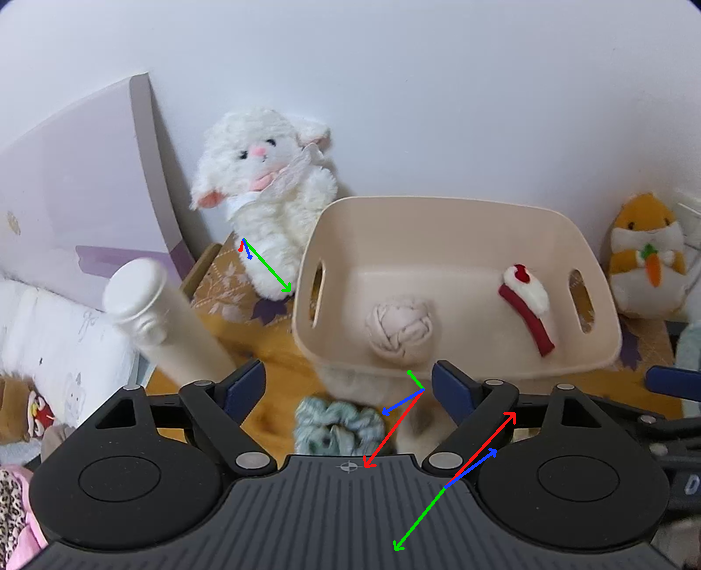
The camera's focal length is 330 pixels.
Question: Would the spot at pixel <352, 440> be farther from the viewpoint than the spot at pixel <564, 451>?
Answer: yes

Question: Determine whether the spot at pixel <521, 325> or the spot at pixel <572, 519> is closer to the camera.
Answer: the spot at pixel <572, 519>

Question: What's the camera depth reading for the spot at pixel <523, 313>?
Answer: approximately 329 millimetres

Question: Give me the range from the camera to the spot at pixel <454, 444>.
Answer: approximately 67 millimetres

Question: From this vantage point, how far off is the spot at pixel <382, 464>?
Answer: approximately 61 millimetres

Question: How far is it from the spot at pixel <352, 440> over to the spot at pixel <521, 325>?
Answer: approximately 220 millimetres

